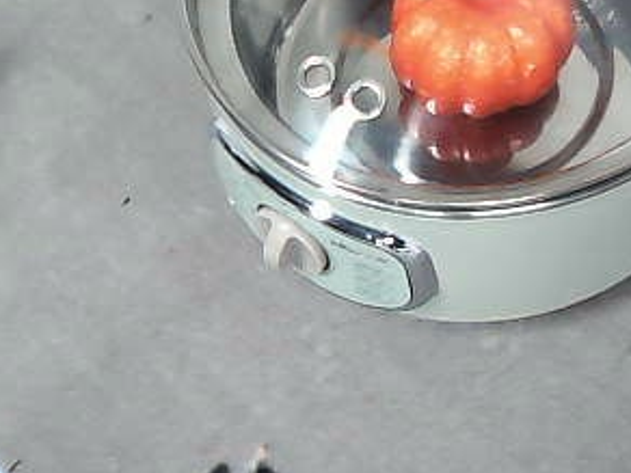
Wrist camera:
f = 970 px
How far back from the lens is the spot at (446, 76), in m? 0.437 metres
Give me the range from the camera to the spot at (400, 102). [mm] 493 millimetres
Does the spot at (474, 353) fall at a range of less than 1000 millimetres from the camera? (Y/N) Y
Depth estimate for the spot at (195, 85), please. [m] 0.570 metres
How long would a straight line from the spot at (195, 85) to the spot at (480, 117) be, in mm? 185 millimetres
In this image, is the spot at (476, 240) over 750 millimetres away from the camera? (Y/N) N
